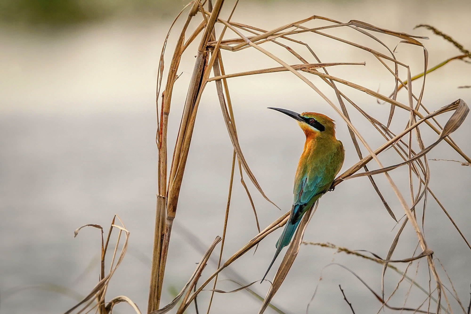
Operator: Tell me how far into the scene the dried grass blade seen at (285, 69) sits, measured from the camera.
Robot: 65.1 cm
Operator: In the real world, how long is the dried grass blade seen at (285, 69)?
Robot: 20.1 cm
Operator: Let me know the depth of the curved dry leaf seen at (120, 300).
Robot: 73.8 cm
